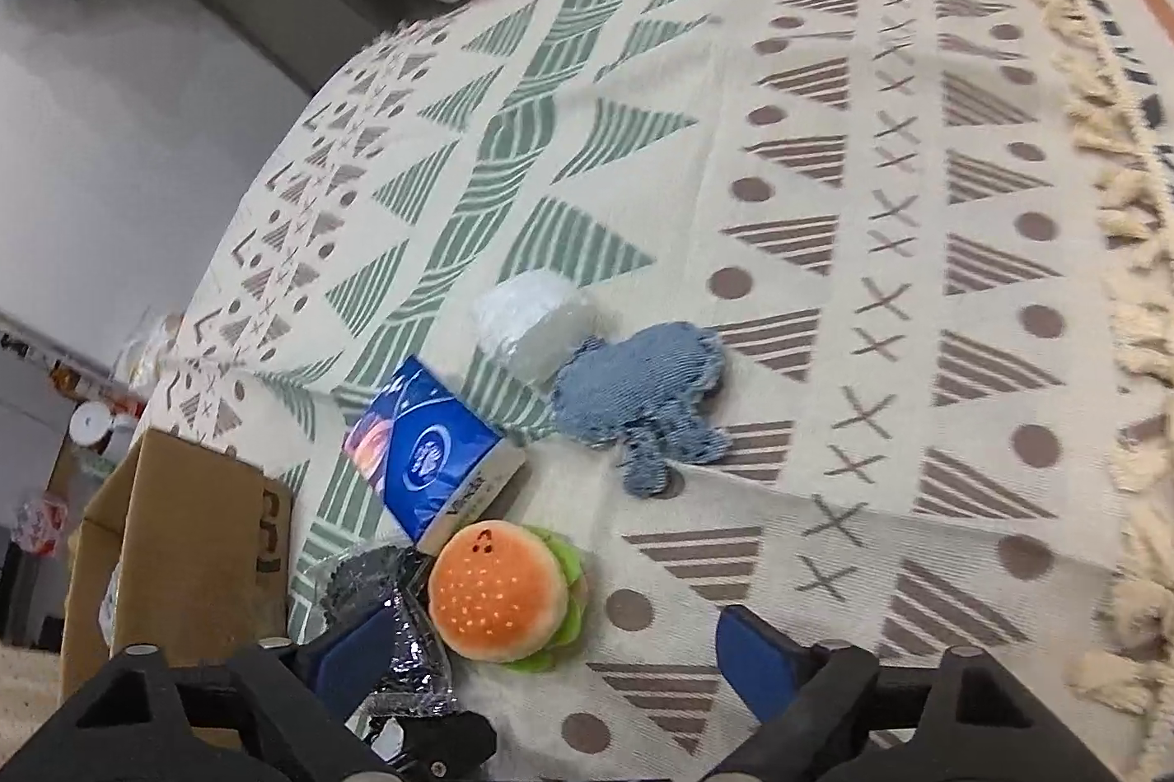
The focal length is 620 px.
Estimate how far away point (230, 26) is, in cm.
113.7
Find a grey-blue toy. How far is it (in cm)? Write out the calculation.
Pixel: (639, 390)
Edges: (558, 429), (699, 401)
Size in the image = √((699 − 558)² + (429 − 401)²) = 144 px
Real size ≈ 5.0 cm
Depth = focal length × real size / size in the image = 620 × 5.0 / 144 = 21.5 cm
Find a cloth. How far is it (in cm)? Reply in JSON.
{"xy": [799, 145], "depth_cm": 22.5}
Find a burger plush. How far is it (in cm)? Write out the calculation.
Pixel: (506, 590)
Edges: (493, 662), (520, 526)
Size in the image = √((520 − 493)² + (662 − 526)²) = 139 px
Real size ≈ 4.6 cm
Depth = focal length × real size / size in the image = 620 × 4.6 / 139 = 20.5 cm
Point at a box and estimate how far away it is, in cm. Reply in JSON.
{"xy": [195, 523], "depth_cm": 26.7}
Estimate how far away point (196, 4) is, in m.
1.036
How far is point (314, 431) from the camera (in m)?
0.336
